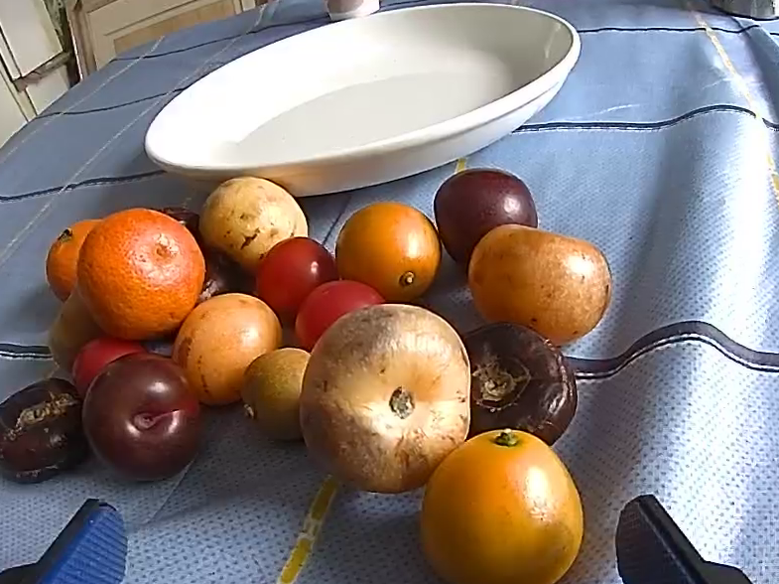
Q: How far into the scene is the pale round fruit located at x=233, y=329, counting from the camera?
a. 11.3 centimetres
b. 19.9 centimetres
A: b
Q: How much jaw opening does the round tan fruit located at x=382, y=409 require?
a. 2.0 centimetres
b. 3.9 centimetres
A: b
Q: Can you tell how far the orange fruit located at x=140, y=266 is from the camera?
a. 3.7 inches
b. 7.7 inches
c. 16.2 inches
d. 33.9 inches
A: b
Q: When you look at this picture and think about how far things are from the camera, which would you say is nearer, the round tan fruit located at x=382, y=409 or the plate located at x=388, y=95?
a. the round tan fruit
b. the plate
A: a
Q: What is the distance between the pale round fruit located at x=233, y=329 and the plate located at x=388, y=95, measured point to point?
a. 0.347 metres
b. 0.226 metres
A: b
